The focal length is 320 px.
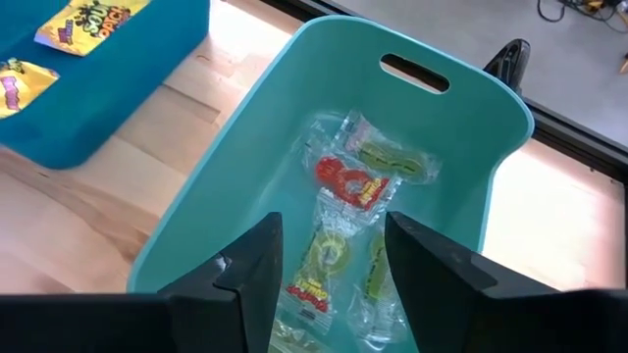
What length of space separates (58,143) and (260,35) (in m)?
0.177

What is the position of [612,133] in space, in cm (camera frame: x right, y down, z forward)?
(147.7, -20.3, 155.6)

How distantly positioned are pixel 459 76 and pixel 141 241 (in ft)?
0.716

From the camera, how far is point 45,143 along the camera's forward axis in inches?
6.74

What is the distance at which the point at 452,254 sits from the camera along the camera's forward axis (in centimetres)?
7.5

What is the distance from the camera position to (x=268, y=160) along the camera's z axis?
209 millimetres

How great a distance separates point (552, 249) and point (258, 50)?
0.280m

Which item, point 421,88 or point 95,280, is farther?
point 421,88

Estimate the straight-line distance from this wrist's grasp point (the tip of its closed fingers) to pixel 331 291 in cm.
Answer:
9.5

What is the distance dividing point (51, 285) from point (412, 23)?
6.110 feet

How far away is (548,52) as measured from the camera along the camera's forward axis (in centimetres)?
175.8

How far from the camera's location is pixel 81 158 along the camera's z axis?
0.665 ft

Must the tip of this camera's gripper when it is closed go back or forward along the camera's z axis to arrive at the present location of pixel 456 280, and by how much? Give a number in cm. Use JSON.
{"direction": "back", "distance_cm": 4.2}

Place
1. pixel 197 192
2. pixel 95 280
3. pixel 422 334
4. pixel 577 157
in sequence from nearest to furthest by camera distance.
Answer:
1. pixel 422 334
2. pixel 197 192
3. pixel 95 280
4. pixel 577 157

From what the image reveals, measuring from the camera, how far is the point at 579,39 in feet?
6.077

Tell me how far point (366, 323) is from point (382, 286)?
0.023 metres

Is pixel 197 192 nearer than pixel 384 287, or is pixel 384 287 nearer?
pixel 197 192

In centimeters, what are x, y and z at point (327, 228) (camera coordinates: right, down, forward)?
(0.9, 3.5, 20.6)

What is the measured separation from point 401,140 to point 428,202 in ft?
0.164

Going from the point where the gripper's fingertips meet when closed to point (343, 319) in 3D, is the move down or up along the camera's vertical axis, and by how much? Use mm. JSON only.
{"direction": "down", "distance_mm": 65}

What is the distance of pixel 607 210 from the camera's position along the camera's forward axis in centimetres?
25.9

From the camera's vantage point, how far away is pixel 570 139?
0.266 metres

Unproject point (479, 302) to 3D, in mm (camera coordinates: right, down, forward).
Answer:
(32, 24, 60)

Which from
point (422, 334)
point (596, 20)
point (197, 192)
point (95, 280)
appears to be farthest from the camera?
point (596, 20)

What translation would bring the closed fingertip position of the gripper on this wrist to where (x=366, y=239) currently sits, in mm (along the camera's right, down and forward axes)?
(24, 23, 98)

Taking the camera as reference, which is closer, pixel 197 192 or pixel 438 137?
pixel 197 192

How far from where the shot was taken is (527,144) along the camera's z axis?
0.908 ft
